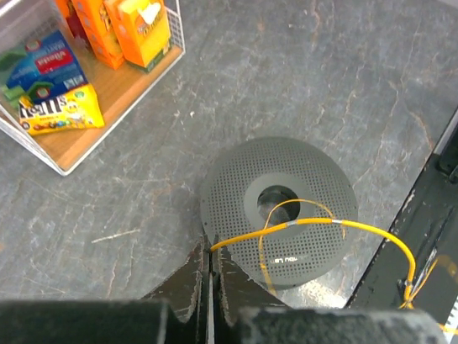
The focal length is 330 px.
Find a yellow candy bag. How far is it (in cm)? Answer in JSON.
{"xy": [73, 109], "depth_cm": 49.7}
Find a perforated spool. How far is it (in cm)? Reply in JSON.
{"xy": [301, 252], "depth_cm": 39.5}
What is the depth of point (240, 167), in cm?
43.4
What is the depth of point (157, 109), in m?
0.55
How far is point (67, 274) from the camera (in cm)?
45.0
